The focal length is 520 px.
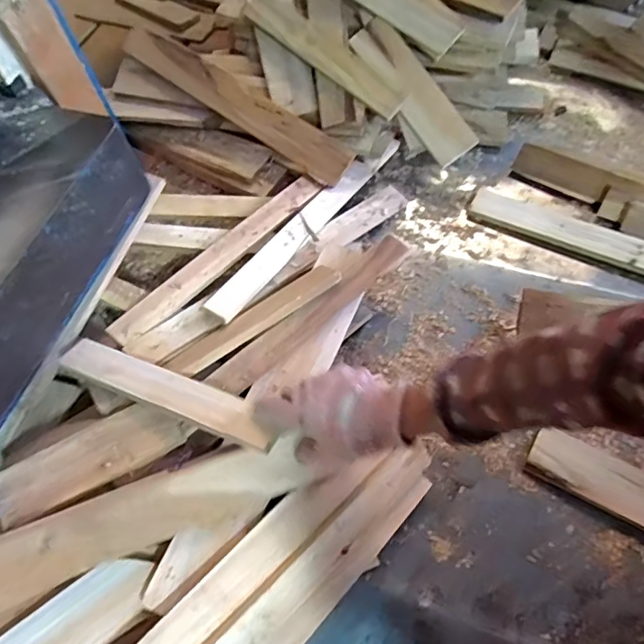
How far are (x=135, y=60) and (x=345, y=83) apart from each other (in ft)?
1.307

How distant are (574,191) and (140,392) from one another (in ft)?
2.427

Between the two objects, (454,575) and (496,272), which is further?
(496,272)

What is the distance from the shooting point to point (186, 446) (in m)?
0.639

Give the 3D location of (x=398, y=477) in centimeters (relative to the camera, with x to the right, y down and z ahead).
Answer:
(9.1, 18.6, 62.2)

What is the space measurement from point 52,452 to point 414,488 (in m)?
0.425

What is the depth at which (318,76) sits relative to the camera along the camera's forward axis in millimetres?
868

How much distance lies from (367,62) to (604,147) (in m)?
0.431

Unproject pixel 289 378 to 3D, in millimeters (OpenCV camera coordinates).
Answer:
(-42, 72, 664)

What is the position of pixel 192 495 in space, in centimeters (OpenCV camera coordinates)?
(-14.1, 18.9, 57.1)

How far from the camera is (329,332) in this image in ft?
2.269

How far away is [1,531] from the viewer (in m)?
0.558

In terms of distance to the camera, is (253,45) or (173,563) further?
(253,45)

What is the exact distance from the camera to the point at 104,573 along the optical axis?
57.5cm

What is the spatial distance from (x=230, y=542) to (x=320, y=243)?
0.432 meters

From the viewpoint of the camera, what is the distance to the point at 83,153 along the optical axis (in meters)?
0.644

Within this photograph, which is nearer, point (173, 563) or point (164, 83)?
point (173, 563)

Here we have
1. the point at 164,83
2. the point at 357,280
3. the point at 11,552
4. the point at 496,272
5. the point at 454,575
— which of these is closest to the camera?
the point at 11,552

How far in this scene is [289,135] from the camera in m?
0.854

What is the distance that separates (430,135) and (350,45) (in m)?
0.209

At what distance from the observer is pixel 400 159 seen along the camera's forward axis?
3.074 ft

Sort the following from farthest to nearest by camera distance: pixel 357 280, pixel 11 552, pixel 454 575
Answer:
pixel 357 280, pixel 454 575, pixel 11 552

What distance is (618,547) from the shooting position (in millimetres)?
607
